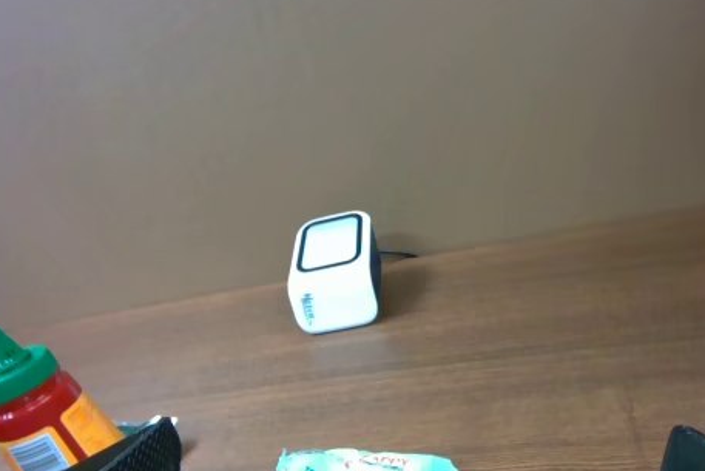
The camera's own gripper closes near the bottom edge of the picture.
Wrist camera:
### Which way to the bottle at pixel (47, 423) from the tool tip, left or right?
Left.

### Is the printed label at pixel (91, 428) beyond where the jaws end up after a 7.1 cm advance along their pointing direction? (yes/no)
Yes.

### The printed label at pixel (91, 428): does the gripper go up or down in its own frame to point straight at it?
Down.

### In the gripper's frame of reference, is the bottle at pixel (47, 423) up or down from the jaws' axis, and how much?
Down: 11.6 cm.

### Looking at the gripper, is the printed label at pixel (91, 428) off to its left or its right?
Left.

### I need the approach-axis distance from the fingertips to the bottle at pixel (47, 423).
13.2 cm.

